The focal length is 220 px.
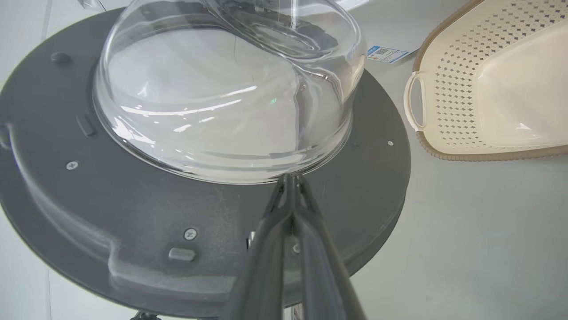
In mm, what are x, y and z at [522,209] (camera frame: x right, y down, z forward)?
(391, 81, 336)

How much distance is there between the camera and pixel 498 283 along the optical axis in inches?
13.93

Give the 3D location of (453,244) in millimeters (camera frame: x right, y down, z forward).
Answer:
(354, 177, 442)

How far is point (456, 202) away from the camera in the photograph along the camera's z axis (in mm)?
446

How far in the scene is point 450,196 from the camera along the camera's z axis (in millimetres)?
462

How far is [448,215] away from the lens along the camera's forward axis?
0.460 m

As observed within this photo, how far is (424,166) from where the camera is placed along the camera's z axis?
526 mm

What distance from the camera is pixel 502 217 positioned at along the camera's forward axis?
361 mm

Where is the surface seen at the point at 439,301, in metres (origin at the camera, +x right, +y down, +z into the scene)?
(0.326, 0.295, 0.439)

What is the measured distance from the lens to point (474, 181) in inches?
16.37

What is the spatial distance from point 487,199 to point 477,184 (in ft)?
0.106

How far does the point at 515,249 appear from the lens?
337 mm

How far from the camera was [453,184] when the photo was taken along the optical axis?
18.00 inches

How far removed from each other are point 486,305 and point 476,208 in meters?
0.171

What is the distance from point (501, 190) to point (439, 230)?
0.154 metres
